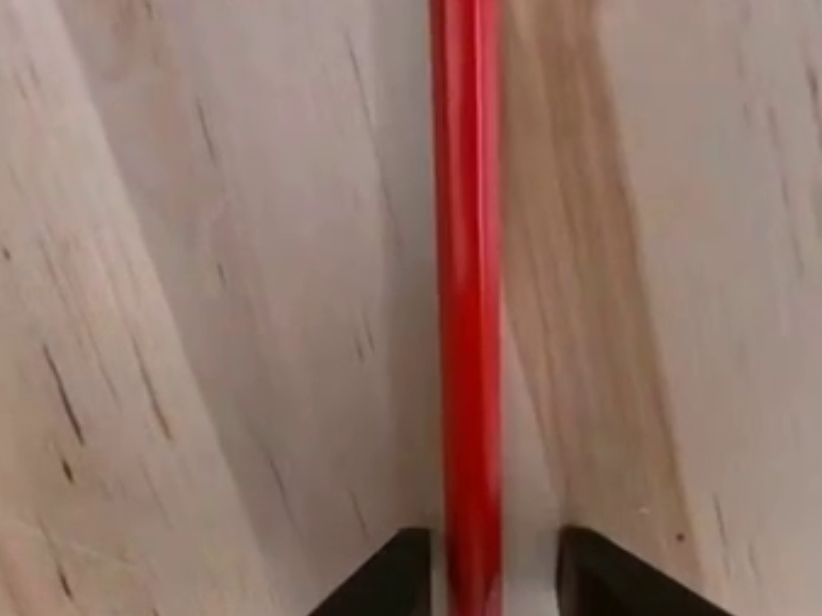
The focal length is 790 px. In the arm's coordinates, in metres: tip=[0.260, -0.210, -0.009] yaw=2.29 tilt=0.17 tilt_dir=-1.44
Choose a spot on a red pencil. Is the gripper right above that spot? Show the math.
Red pencil: at (455, 79)
Where the gripper would land: (505, 557)
Error right in the image ≈ -0.007 m
Error up in the image ≈ 0.060 m
Image right, in the arm's axes = (cos(yaw), sin(yaw)) = (cos(2.29), sin(2.29)) = (-0.659, 0.752)
Image up, in the arm's axes = (-sin(yaw), cos(yaw)) = (-0.752, -0.659)
Move = error right × image right + error up × image up = -0.007 × (-0.659, 0.752) + 0.060 × (-0.752, -0.659) = (-0.041, -0.045) m
New position = tip + move = (0.260, -0.210) + (-0.041, -0.045) = (0.219, -0.255) m
Length of the move = √((-0.041)² + (-0.045)²) = 0.061 m
Lined up (within 0.02 m)? 0.061 ≥ 0.02, so no
